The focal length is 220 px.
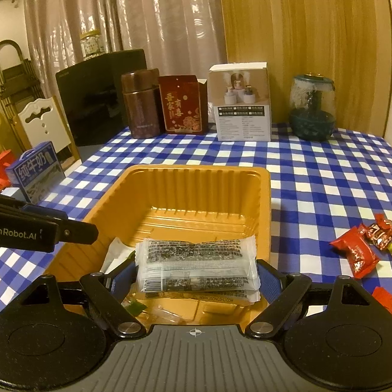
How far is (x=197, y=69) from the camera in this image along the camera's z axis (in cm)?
135.0

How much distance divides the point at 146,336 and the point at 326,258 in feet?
0.842

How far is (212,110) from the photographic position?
1.980ft

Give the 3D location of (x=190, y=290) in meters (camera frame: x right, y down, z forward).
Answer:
(-0.003, 0.051, 0.115)

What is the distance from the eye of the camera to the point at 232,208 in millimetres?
323

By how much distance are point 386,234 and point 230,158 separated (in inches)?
13.22

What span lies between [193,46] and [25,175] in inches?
48.64

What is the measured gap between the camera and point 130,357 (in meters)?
0.043

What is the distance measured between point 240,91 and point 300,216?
12.40 inches

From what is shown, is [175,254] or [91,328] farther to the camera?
[175,254]

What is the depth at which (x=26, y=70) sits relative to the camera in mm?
1470

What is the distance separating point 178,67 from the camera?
1360mm

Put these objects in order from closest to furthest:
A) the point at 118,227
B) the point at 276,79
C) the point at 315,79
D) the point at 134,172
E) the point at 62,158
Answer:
the point at 118,227 → the point at 134,172 → the point at 315,79 → the point at 276,79 → the point at 62,158

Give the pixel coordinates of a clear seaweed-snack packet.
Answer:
(197, 265)

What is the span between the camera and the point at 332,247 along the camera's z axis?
0.249 m

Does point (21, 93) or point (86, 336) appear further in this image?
point (21, 93)

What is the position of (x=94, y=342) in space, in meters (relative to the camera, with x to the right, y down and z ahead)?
(-0.027, 0.038, 0.046)

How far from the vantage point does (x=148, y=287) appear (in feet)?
0.379
